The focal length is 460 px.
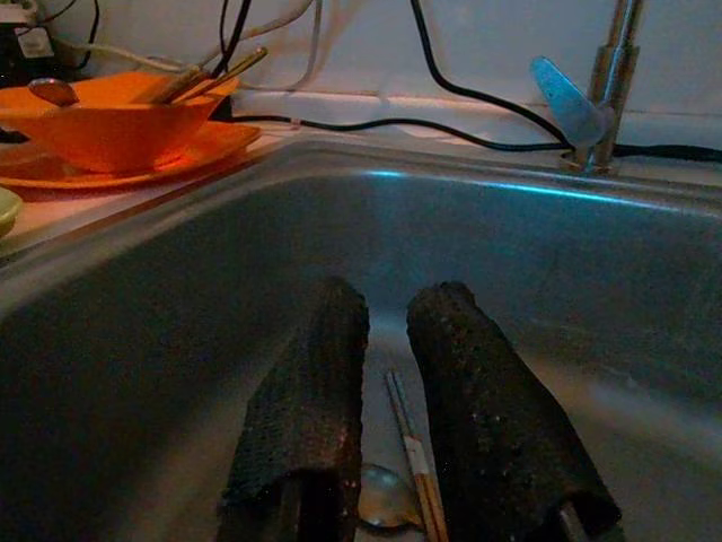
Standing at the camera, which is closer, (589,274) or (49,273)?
(49,273)

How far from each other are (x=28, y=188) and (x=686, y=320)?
0.501 metres

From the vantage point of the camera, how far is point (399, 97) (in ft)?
1.503

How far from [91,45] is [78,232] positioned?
460 millimetres

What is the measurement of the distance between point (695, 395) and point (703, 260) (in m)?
0.105

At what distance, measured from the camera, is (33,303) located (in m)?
0.223

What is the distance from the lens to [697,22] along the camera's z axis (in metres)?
0.334

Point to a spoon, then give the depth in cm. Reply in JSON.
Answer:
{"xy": [382, 497], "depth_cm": 31.4}

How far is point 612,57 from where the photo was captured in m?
0.322

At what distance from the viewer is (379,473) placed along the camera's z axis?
0.329m

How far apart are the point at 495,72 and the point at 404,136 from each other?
10.2 cm

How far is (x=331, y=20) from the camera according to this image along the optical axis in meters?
0.452

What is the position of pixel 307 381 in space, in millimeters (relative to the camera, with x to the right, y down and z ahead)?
(-8, 17, 66)

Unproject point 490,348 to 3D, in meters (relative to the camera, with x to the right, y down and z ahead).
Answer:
(0.021, 0.014, 0.073)

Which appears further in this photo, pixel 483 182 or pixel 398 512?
pixel 483 182

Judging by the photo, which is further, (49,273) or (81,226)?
(81,226)

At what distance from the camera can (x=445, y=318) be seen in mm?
81

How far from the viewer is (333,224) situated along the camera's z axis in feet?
1.279
